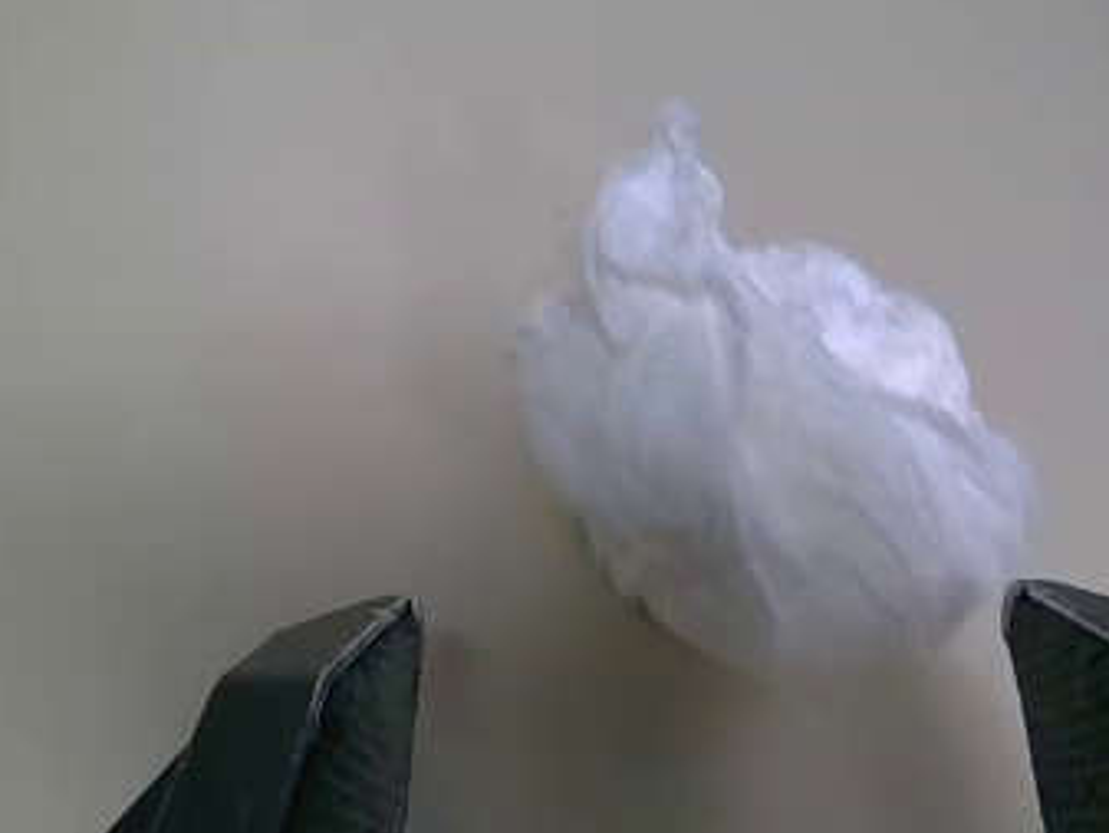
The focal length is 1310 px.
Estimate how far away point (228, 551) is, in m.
0.113
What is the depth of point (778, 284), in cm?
10.8
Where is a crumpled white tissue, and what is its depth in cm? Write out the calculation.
Position in the image: (768, 439)
Edge pixels: (564, 284), (975, 609)
Span in the image = sqrt((975 - 564)^2 + (609 - 284)^2) = 524 px
Actual span: about 4.3 cm
Depth = focal length * actual span / span in the image = 1310 * 4.3 / 524 = 10.8 cm
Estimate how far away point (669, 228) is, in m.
0.104
